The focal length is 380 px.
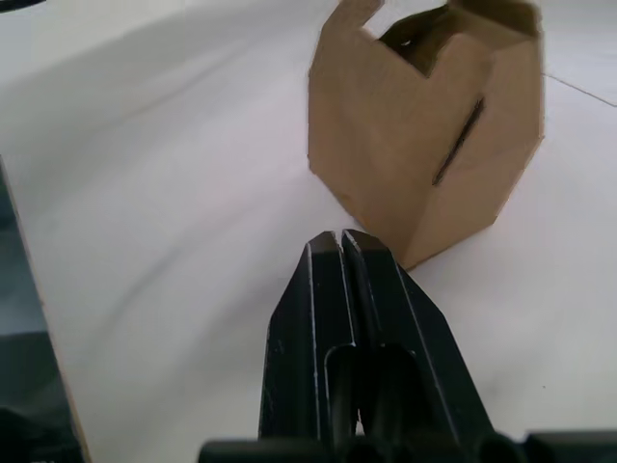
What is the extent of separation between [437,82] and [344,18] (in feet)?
0.170

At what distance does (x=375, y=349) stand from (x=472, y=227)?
0.143 metres

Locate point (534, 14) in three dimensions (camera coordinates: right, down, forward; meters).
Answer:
(0.081, -0.077, 0.134)

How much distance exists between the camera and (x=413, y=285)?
0.071 metres

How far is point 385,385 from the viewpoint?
6.2cm

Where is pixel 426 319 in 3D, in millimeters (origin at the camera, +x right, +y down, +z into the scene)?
(20, 16, 65)

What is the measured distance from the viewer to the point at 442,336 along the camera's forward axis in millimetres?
64

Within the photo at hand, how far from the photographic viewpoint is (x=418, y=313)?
66 millimetres

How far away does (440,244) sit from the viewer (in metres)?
0.179

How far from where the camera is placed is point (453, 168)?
0.140m

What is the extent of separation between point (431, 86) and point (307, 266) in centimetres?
9.0

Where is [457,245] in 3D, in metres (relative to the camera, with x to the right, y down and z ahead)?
(0.074, 0.008, 0.189)

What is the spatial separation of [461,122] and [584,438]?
100 mm

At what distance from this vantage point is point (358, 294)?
0.228 feet

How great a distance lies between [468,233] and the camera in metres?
0.187

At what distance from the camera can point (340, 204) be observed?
0.686ft

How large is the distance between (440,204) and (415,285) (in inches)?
3.53

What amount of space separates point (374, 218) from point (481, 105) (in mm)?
70
